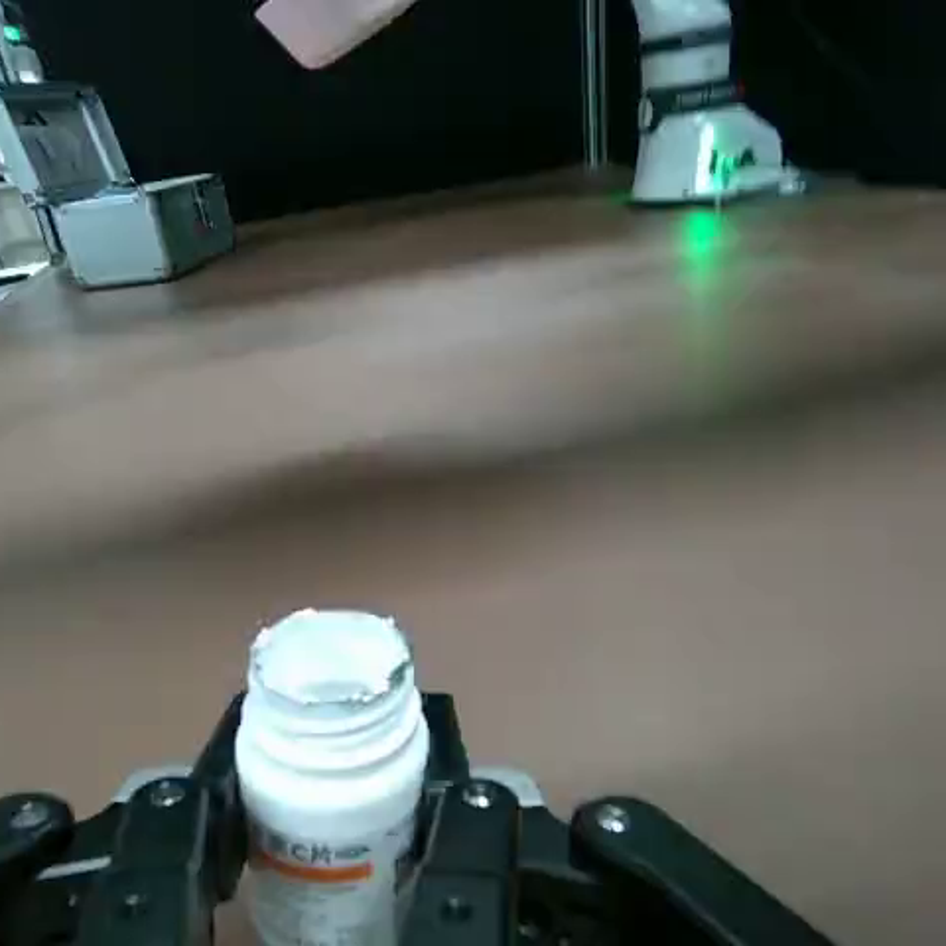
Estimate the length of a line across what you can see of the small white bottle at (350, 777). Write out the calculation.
True size ≈ 2.8 cm
Edges: (241, 777), (422, 777)
Size in pixels = 422 - 241 = 181 px
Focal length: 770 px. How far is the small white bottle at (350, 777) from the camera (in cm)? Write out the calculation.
Distance = focal length × true size / size in pixels = 770 × 2.8 / 181 = 11.9 cm
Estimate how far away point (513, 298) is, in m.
0.702
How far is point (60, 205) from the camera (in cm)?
105.8
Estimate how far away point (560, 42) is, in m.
1.585
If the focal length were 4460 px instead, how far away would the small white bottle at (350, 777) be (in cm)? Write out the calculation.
Distance = focal length × true size / size in pixels = 4460 × 2.8 / 181 = 69.0 cm
